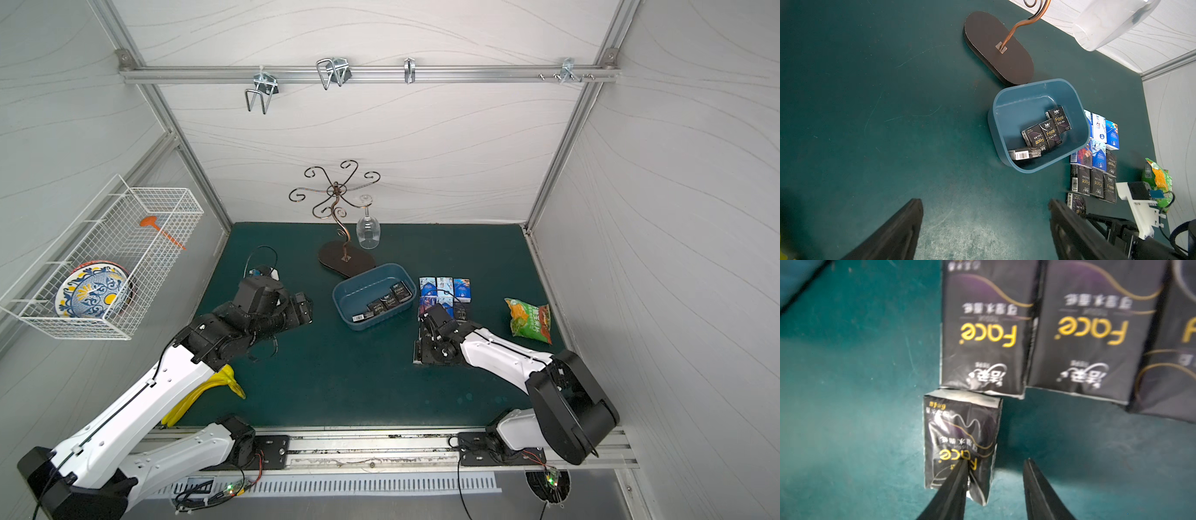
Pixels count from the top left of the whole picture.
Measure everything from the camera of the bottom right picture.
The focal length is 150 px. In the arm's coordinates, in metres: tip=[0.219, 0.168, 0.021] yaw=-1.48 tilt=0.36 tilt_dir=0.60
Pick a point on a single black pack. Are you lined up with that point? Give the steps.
Single black pack: pixel (960, 431)
Where the gripper would land: (989, 471)
Error right in the picture ≈ -0.014 m
Error up in the picture ≈ 0.029 m
Picture right, in the arm's axes = (cos(yaw), sin(yaw)) = (cos(-1.48), sin(-1.48)) = (0.091, -0.996)
Picture up, in the arm's axes = (-sin(yaw), cos(yaw)) = (0.996, 0.091)
Move = error right × picture right + error up × picture up = -0.014 × (0.091, -0.996) + 0.029 × (0.996, 0.091) = (0.028, 0.017) m
New position = tip + move = (0.219, 0.168) + (0.028, 0.017) = (0.247, 0.185) m
Distance to move = √(0.028² + 0.017²) = 0.033 m
Lined up (within 0.02 m)? 0.033 ≥ 0.02, so no
